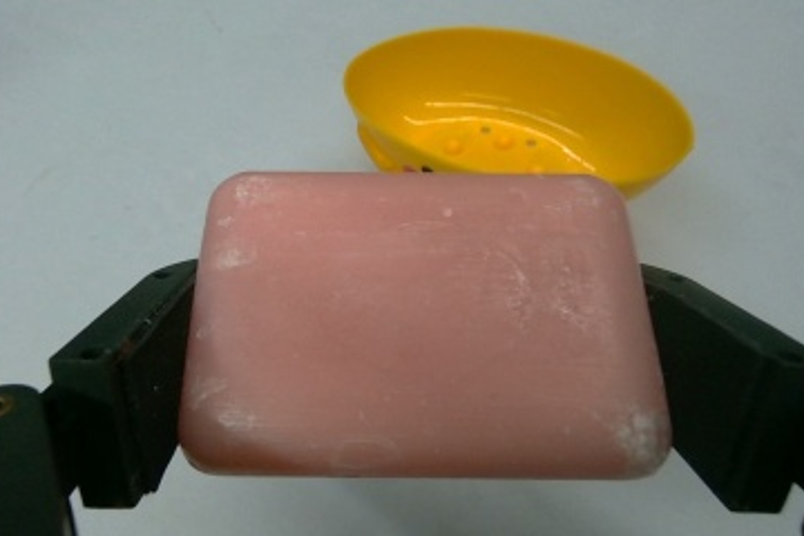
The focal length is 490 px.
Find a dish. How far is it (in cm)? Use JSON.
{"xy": [521, 106], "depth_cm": 20.4}
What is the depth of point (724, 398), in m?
0.070
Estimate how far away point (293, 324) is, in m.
0.075
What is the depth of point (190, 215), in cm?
24.2
